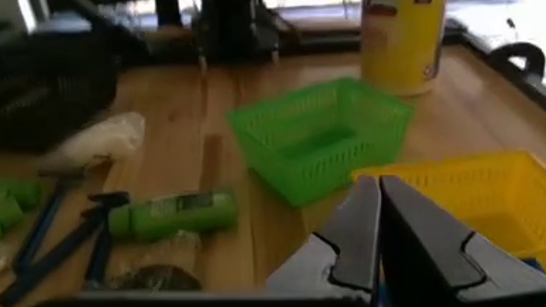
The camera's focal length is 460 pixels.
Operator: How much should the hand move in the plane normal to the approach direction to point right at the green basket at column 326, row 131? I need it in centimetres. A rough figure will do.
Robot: Left: 3 centimetres, then down: 14 centimetres.
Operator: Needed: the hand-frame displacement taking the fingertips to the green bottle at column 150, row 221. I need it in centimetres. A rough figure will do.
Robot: Left: 16 centimetres, then down: 15 centimetres, then forward: 21 centimetres.
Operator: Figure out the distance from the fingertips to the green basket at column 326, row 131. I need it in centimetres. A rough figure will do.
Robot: Around 40 centimetres.
